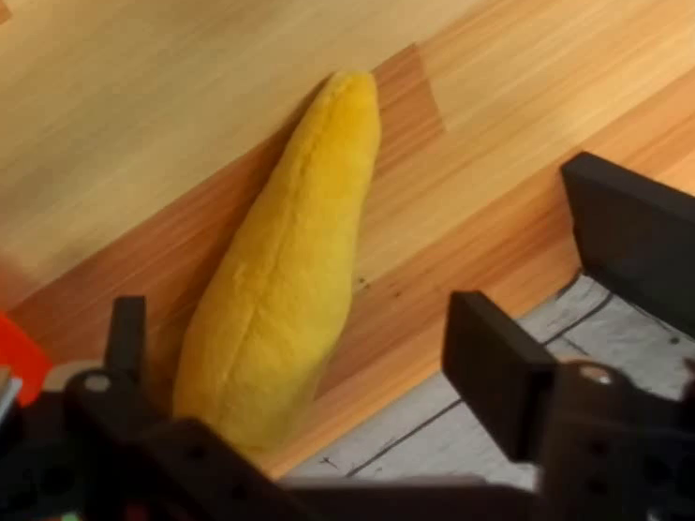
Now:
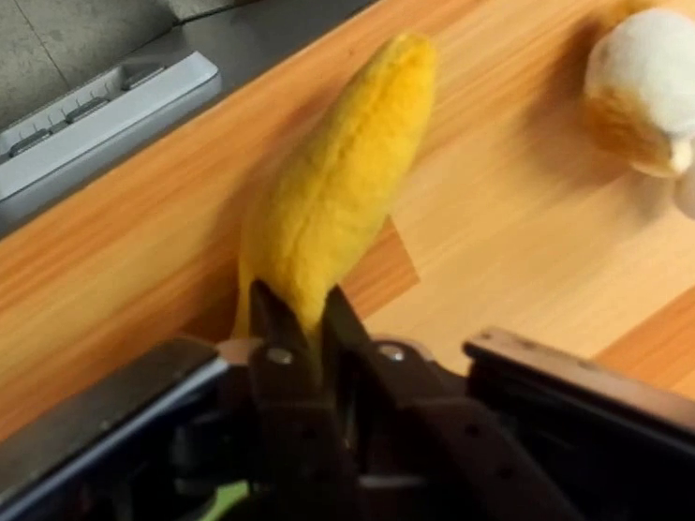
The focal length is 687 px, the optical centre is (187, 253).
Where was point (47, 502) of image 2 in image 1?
on the gripper
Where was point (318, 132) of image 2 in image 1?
moved
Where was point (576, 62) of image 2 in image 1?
out of view
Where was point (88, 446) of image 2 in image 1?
on the gripper
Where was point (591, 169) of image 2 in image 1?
out of view
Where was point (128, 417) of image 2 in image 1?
on the gripper
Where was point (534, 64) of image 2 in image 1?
out of view
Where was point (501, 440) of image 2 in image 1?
on the gripper
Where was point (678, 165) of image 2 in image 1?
out of view
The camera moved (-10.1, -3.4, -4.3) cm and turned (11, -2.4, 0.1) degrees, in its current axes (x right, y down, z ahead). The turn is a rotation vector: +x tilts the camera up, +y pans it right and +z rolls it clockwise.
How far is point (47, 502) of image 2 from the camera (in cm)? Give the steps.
Same point in image 1: it moves with the camera, so can't triangulate
Depth: about 9.2 cm
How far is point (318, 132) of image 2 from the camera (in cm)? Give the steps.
Same point in image 1: it moved, so can't triangulate
Depth: about 16.3 cm
